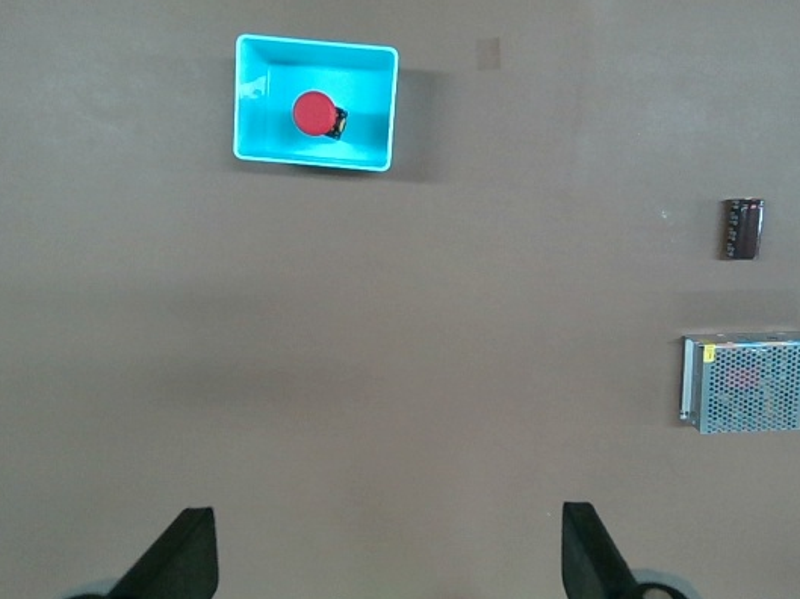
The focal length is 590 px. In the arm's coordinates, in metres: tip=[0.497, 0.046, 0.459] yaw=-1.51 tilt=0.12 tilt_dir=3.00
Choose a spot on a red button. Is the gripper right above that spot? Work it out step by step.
Red button: at (315, 112)
Going straight down, the gripper lands at: (430, 265)
Offset right in the picture ~ -0.099 m
Offset up in the picture ~ 0.151 m
Picture right, in the arm's axes = (cos(yaw), sin(yaw)) = (cos(-1.51), sin(-1.51)) = (0.061, -0.998)
Picture up, in the arm's axes = (-sin(yaw), cos(yaw)) = (0.998, 0.061)
Move = offset right * picture right + offset up * picture up = -0.099 * (0.061, -0.998) + 0.151 * (0.998, 0.061) = (0.145, 0.108) m
New position = tip + move = (0.497, 0.046) + (0.145, 0.108) = (0.642, 0.154) m
Length of the move = sqrt(0.145**2 + 0.108**2) = 0.181 m
Lined up (within 0.02 m)? 0.181 >= 0.02, so no
